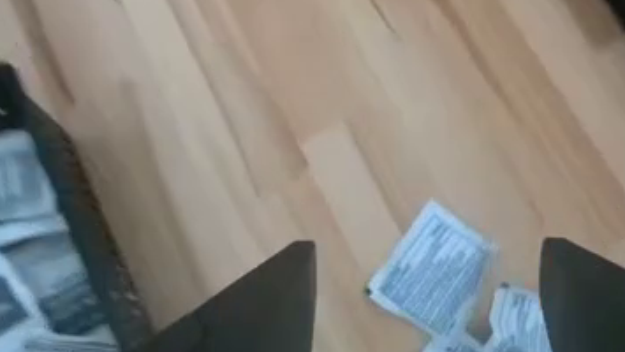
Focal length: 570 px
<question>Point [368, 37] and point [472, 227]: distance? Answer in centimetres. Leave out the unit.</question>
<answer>9.8</answer>
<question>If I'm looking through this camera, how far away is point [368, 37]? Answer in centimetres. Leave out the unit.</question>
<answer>26.1</answer>
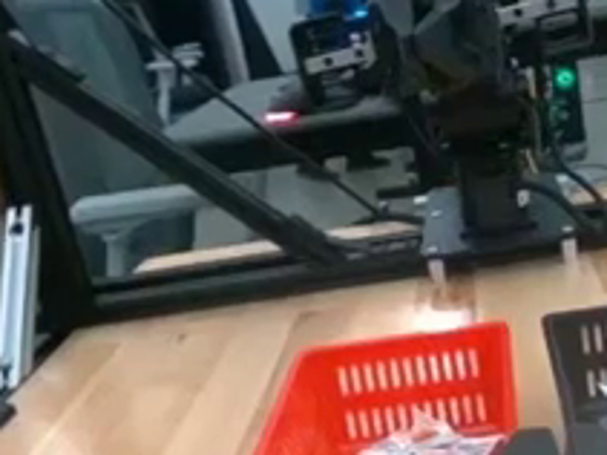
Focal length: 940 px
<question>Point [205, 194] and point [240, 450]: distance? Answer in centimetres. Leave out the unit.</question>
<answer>28.1</answer>
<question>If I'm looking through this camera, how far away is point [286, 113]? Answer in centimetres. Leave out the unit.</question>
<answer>126.6</answer>
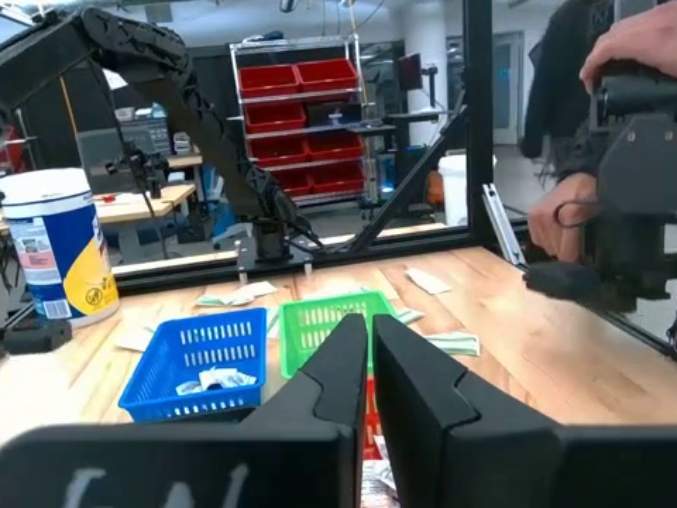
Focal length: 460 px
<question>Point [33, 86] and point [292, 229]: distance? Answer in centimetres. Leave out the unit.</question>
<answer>42.6</answer>
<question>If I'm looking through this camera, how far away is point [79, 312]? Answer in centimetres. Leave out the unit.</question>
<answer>61.0</answer>
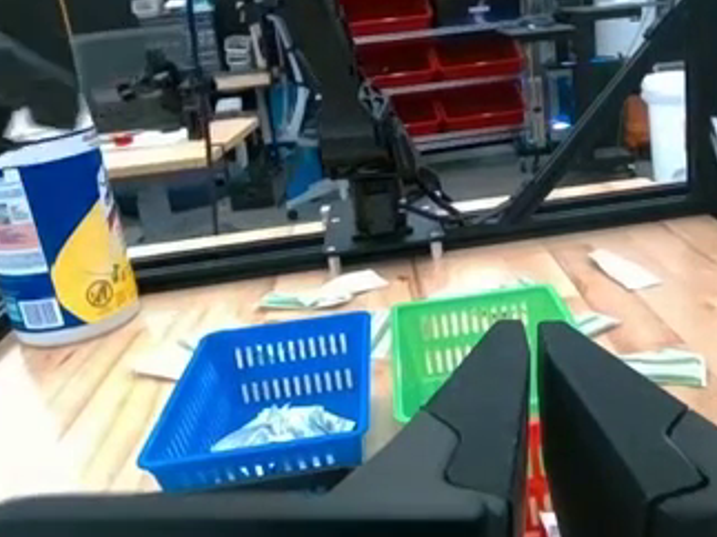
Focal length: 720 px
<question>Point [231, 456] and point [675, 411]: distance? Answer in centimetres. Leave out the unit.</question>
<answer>31.4</answer>
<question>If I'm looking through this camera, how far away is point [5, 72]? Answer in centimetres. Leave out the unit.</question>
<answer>27.5</answer>
